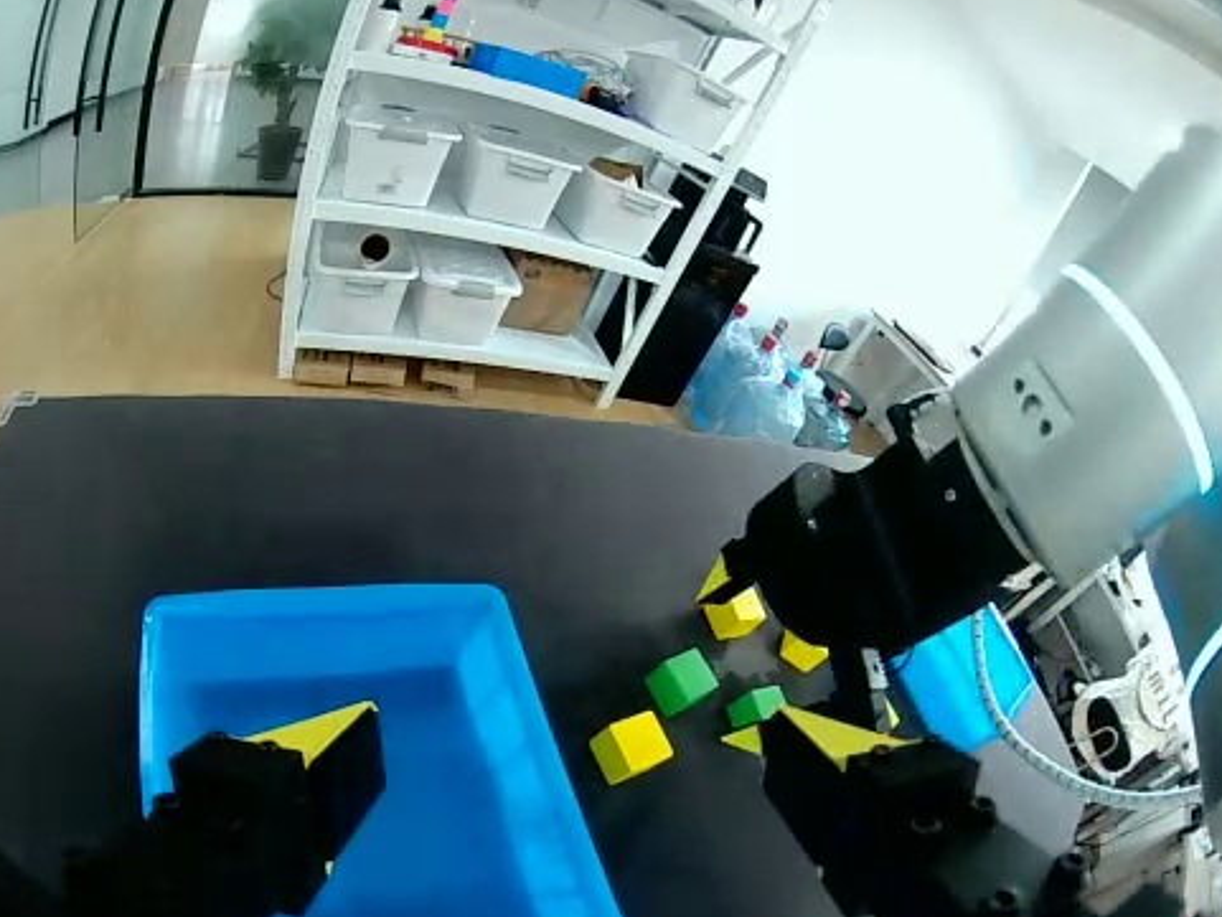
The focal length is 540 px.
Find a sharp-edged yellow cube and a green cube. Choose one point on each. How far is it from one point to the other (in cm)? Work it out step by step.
Sharp-edged yellow cube: at (631, 748), depth ≈ 27.0 cm
Green cube: at (682, 679), depth ≈ 31.3 cm
Difference across the image ≈ 4.4 cm
Depth difference = 31.3 - 27.0 = 4.3 cm
Distance = √(difference across the image² + depth difference²) = √(4.4² + 4.3²) = 6.2 cm
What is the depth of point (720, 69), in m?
1.269
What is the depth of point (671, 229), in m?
1.538
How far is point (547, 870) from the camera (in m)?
0.205
